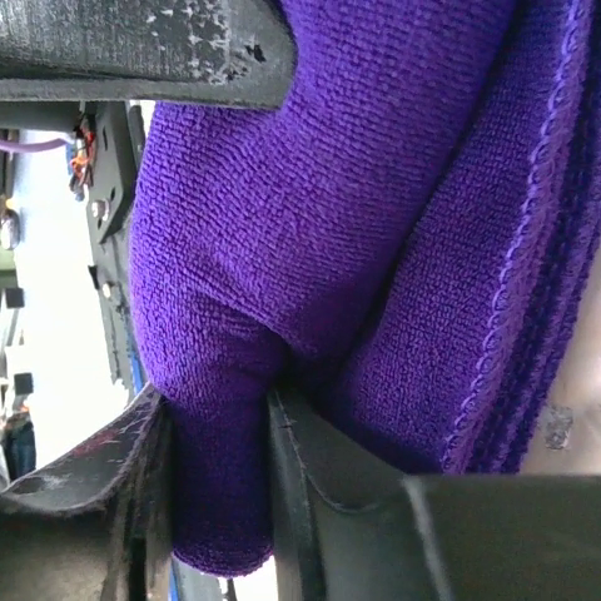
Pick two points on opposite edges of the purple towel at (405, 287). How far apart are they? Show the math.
True size ≈ 8.6 cm
Edge pixels: (133, 287), (582, 287)
Apparent size = 582 - 133 = 449 px
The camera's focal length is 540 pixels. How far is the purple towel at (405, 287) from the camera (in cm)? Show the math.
Distance = focal length × true size / apparent size = 540 × 8.6 / 449 = 10.3 cm
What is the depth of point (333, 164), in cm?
9.3
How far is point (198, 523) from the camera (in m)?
0.121
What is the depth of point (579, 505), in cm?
3.3
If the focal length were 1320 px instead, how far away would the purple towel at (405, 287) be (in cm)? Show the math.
Distance = focal length × true size / apparent size = 1320 × 8.6 / 449 = 25.3 cm
